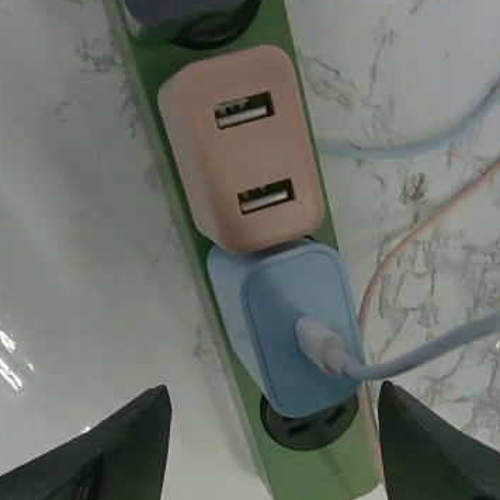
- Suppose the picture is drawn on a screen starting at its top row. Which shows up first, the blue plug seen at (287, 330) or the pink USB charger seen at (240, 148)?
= the pink USB charger
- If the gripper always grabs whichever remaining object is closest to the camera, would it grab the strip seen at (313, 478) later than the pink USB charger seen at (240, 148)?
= yes
